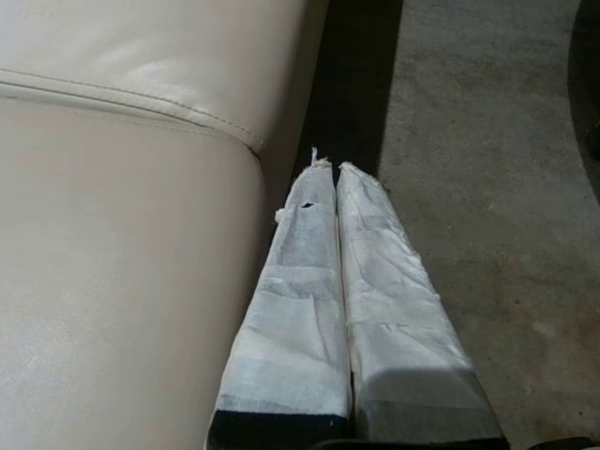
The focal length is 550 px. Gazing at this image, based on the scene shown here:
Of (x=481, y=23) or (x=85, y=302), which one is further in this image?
(x=481, y=23)

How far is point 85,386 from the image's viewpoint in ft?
0.81

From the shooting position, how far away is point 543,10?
0.89m

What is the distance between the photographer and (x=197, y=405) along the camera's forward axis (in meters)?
0.26

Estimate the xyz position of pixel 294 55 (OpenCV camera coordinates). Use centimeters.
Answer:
(-0.4, -10.9, 34.7)

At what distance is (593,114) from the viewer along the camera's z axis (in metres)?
0.83

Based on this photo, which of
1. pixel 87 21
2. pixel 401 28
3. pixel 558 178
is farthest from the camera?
pixel 401 28

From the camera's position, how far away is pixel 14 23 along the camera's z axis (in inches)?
12.68

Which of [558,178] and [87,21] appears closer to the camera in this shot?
[87,21]

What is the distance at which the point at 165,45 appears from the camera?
32.0 cm

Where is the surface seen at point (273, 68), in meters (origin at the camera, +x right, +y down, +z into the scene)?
(-0.017, -0.097, 0.331)

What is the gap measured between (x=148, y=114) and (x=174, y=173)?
1.66 inches

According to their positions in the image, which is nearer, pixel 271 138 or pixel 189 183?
pixel 189 183

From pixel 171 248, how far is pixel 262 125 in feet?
0.31

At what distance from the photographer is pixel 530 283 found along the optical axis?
73.0 cm

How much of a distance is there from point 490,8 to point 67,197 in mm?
826

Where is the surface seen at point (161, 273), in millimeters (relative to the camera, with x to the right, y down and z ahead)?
(-71, 25, 272)

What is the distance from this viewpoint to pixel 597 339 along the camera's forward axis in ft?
2.32

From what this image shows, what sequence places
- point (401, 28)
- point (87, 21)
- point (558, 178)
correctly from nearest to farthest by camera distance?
point (87, 21) < point (558, 178) < point (401, 28)

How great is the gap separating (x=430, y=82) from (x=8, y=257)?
0.71 metres

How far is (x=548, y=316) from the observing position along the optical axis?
2.346ft

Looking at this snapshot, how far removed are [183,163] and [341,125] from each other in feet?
1.75

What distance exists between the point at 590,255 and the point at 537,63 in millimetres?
317
